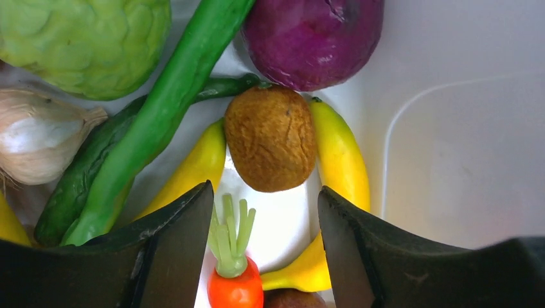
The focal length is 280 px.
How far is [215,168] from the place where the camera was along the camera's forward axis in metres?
0.166

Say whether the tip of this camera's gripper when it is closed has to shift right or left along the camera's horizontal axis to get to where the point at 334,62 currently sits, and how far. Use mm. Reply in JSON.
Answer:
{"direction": "right", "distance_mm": 34}

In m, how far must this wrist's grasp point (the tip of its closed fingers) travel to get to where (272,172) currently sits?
0.014

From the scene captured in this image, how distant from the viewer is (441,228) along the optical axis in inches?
5.73

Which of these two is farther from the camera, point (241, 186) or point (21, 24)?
point (241, 186)

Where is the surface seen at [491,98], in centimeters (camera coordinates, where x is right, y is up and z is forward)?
(8.5, 2.2, 10.4)

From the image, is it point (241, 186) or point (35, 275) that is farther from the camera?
point (241, 186)

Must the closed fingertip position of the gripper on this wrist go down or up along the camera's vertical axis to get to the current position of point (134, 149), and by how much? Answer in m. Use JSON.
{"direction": "up", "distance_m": 0.022}

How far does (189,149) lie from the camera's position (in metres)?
0.183

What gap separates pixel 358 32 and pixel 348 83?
0.179 feet

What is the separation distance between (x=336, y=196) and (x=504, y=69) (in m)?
0.076

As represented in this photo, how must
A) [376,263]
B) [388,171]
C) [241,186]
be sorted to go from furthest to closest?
1. [241,186]
2. [388,171]
3. [376,263]

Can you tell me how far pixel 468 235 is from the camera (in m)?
0.129

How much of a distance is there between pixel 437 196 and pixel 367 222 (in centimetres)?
7.7

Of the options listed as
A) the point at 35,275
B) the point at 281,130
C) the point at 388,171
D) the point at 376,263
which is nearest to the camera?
the point at 35,275

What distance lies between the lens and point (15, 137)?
124mm

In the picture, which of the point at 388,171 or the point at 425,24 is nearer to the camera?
the point at 425,24

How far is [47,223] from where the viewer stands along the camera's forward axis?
152mm

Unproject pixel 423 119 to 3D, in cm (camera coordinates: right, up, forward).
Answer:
(8.0, 1.9, 14.1)

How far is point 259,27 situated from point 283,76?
2.6 centimetres

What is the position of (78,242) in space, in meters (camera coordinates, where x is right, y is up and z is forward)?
(-0.099, -0.045, 0.143)

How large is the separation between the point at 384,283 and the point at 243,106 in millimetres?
111

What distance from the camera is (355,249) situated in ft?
0.275

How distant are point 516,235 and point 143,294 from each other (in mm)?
134

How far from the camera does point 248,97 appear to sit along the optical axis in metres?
0.151

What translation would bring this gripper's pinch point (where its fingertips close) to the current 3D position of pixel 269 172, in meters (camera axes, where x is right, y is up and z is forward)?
(0.003, 0.009, 0.009)

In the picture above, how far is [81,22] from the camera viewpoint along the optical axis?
9.1 cm
